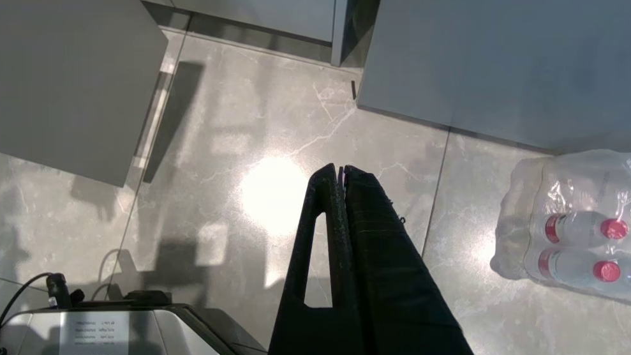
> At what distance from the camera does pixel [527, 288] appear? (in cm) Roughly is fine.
Approximately 79 centimeters.
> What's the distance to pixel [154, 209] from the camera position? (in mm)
Approximately 823 millimeters.
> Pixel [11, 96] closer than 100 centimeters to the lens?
Yes.
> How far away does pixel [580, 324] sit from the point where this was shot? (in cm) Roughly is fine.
Approximately 77 centimeters.
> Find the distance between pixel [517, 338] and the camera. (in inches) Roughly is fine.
Approximately 30 inches.
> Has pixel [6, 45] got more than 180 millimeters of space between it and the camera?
Yes.
